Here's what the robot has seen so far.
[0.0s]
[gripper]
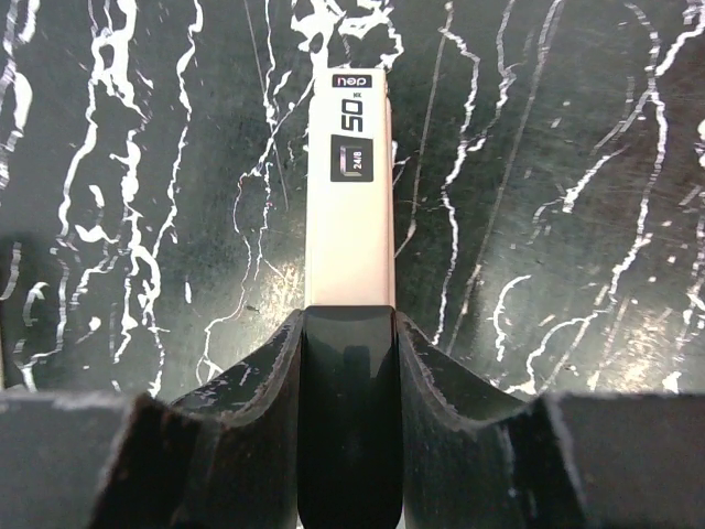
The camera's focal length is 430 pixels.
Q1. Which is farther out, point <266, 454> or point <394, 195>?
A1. point <394, 195>

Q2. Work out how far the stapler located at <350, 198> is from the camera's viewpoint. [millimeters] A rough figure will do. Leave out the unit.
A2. 138

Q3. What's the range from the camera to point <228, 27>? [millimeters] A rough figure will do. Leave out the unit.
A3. 197

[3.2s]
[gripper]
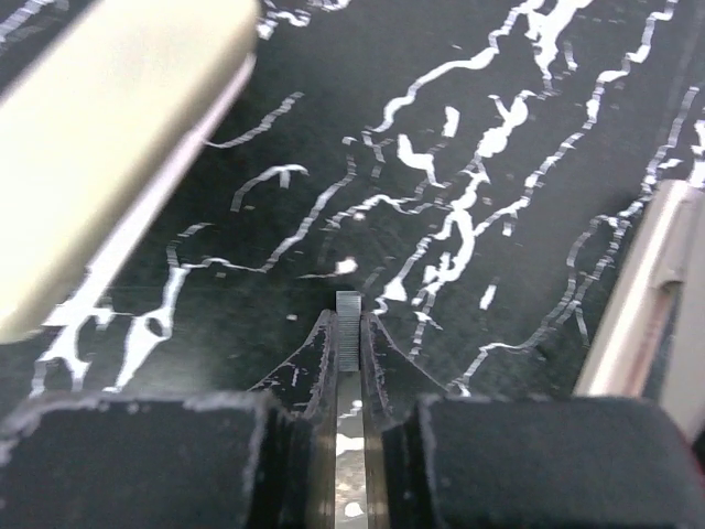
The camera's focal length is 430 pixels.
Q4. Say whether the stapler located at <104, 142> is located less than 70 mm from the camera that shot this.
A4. no

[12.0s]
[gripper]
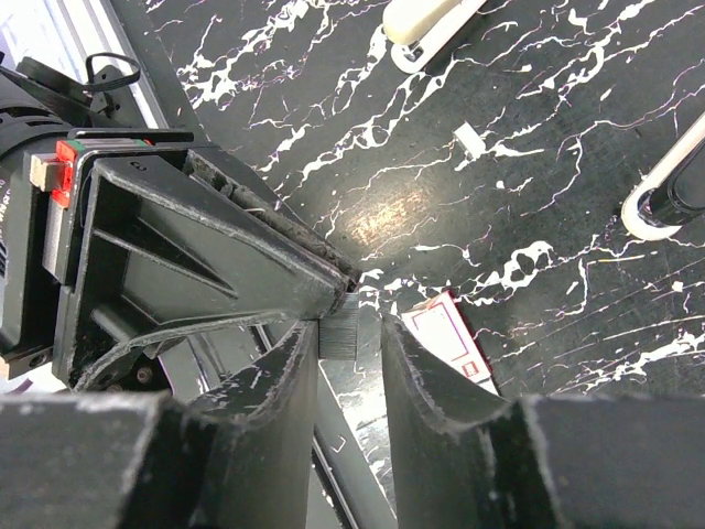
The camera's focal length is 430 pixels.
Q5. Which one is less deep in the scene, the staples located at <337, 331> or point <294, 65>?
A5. staples located at <337, 331>

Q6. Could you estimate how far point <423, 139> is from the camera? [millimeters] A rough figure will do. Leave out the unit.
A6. 345

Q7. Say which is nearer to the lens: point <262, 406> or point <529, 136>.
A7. point <262, 406>

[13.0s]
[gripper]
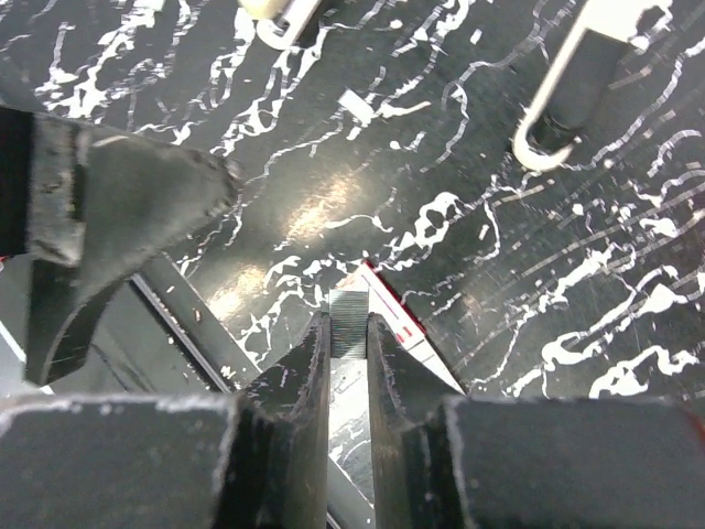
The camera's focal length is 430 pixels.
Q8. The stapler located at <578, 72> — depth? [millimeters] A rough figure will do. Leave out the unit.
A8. 243

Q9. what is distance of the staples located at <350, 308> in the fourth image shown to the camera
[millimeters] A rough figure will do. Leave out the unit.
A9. 143

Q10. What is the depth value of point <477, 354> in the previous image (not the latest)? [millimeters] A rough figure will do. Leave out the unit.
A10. 311

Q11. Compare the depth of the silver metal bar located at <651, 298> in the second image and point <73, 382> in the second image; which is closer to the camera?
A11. point <73, 382> in the second image

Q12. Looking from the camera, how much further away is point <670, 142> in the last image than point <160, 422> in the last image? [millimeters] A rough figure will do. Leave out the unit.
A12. 252

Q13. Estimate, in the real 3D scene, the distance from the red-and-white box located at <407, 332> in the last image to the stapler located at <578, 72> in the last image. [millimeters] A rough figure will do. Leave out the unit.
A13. 193

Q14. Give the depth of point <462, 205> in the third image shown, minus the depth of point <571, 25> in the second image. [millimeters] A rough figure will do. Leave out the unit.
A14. 155

